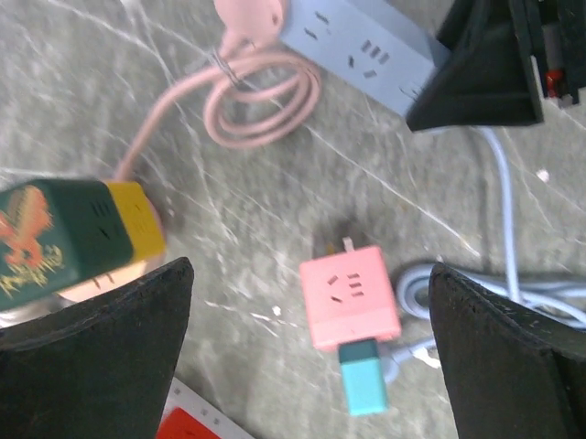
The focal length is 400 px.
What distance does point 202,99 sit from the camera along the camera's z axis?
12.99 inches

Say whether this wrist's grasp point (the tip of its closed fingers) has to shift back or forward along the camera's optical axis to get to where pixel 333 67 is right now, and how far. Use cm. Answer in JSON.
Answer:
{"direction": "forward", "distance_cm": 8.3}

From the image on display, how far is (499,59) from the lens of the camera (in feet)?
0.630

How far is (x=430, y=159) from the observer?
1.016ft

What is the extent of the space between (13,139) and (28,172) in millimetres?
30

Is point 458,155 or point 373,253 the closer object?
point 373,253

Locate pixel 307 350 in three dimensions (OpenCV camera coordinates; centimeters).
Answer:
(1.3, 11.3, 34.0)

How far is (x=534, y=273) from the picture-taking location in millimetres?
307

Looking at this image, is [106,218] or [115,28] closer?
[106,218]

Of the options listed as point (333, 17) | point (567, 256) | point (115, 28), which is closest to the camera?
point (333, 17)

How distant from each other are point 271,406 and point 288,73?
285 mm

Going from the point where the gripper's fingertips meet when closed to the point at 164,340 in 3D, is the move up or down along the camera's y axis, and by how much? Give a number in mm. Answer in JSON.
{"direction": "down", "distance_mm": 19}

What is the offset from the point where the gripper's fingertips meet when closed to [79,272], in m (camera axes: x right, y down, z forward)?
(-0.116, 0.009, 0.063)

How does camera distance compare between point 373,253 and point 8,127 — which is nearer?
point 373,253

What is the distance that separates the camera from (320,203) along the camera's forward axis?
32.5 cm

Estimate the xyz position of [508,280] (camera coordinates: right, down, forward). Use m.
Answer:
(0.165, 0.047, 0.288)

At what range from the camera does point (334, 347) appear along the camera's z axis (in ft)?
0.857

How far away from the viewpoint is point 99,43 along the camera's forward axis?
337 millimetres

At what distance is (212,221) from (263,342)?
0.370 feet

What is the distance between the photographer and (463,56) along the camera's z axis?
191 millimetres

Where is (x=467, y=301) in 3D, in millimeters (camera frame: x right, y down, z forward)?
(47, 22, 103)

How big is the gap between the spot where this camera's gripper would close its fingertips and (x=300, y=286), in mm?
190

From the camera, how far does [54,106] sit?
348mm

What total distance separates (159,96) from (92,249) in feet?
0.525

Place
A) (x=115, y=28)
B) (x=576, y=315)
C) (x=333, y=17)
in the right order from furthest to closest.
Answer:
(x=115, y=28)
(x=576, y=315)
(x=333, y=17)

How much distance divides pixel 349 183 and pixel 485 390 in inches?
9.50

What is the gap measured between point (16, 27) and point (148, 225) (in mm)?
209
